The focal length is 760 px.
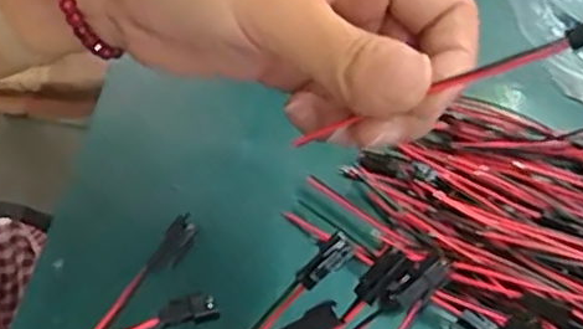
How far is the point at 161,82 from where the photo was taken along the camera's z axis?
361mm

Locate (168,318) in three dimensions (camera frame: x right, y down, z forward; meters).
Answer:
(-0.038, 0.047, 0.228)

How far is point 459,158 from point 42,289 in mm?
190

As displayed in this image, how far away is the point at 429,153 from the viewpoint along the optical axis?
353 mm

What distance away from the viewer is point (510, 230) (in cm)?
33.3

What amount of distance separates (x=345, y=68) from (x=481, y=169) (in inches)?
5.53

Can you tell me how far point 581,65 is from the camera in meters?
0.411

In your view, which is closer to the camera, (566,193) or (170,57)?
(170,57)

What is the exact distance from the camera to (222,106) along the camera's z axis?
14.18 inches

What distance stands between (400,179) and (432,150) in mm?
21

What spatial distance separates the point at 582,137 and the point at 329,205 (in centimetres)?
11.7

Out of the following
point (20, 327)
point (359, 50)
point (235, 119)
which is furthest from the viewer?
point (235, 119)

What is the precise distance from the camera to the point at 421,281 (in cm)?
22.2

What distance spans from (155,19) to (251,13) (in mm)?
35

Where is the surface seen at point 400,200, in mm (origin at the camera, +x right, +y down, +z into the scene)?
(47, 16, 341)

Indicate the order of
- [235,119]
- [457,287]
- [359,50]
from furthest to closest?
1. [235,119]
2. [457,287]
3. [359,50]

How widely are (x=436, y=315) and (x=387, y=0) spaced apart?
5.51 inches

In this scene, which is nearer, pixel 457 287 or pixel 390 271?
pixel 390 271

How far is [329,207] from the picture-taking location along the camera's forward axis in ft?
1.123

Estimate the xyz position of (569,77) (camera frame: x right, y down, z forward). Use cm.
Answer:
(13.8, -4.3, 40.7)

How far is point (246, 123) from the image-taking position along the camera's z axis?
0.359 metres

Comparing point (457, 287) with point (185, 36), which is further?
point (457, 287)

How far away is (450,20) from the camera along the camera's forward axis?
0.787ft
